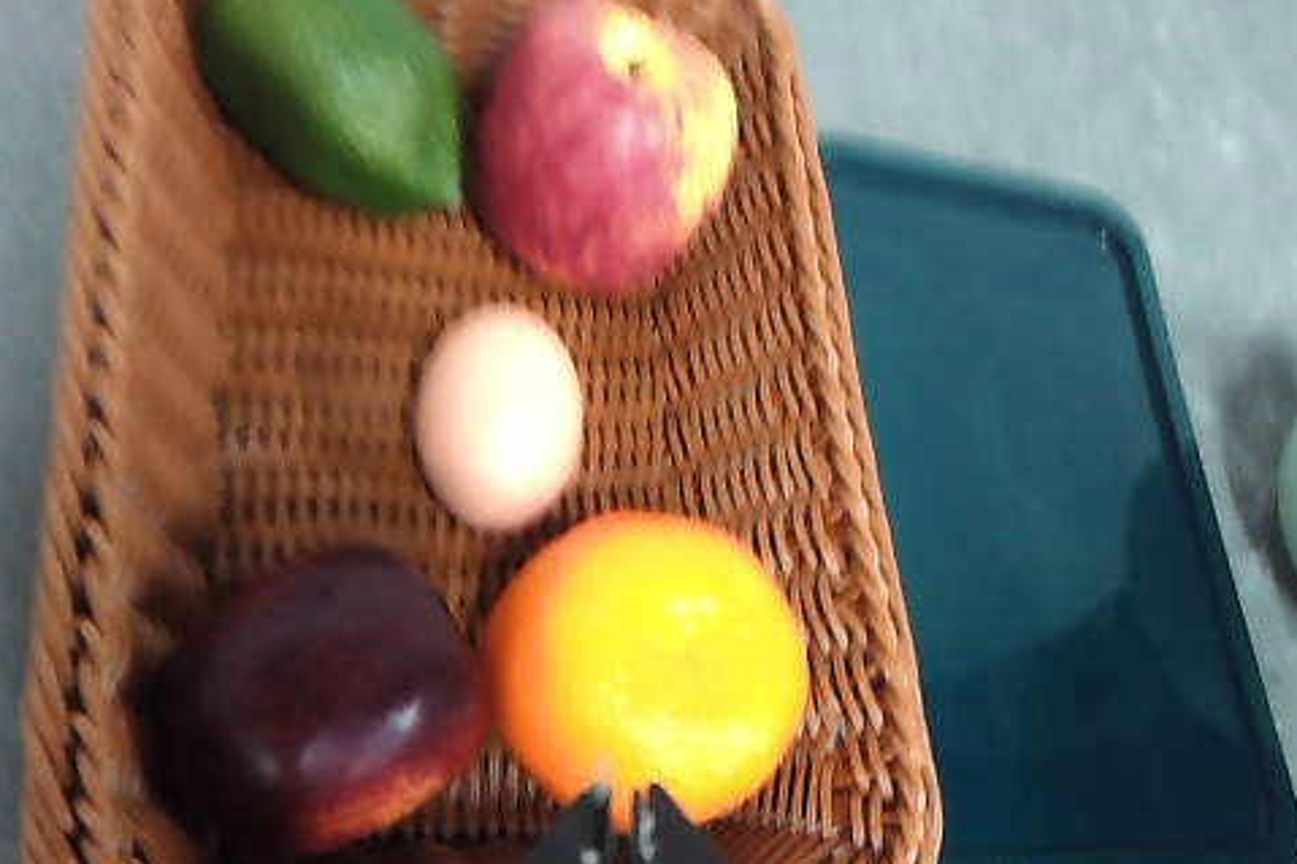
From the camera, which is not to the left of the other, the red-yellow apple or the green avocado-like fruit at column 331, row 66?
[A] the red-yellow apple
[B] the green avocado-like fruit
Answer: [A] the red-yellow apple
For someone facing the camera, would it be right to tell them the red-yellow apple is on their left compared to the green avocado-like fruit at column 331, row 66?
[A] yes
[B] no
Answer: [A] yes
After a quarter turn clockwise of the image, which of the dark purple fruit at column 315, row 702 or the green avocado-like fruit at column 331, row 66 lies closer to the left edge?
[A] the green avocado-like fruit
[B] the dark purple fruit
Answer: [B] the dark purple fruit
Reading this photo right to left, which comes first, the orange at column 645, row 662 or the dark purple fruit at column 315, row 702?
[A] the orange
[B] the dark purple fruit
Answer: [A] the orange
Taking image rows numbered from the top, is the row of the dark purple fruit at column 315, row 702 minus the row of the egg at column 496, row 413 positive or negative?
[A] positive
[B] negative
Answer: [A] positive
